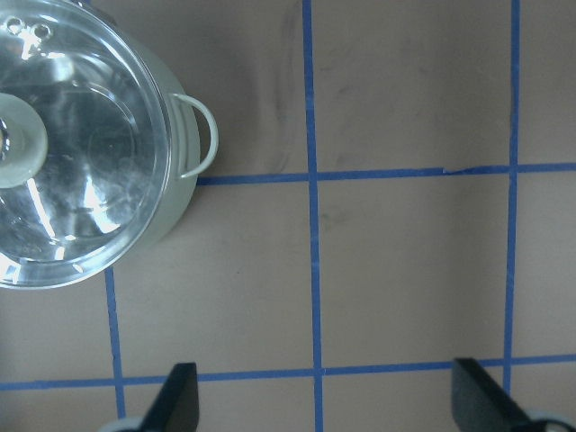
### How much further along its pointing direction must the tool tip go to reach the level of the pot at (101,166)?
11.1in

### is the pot left of the jaws
yep

### Teleop check: in the wrist view, should I jog up or down to line up with the pot, and how far?
up by 3.3in

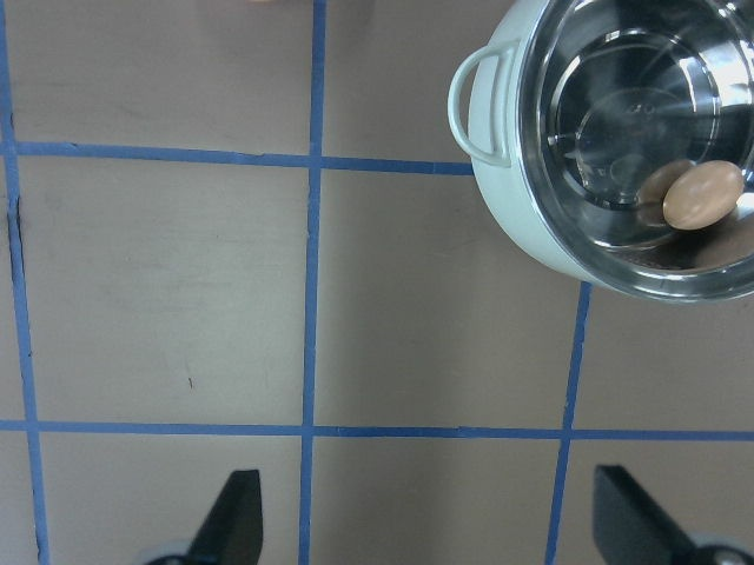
### How much further along its pointing direction must the tool tip go to reach the level of the brown egg at (700,199)?
9.5in

### is the brown egg at (700,199) left of the jaws
nope

### Teleop check: in the wrist view, should I jog up or down to line up with the brown egg at (700,199), and how far?
up by 3.7in

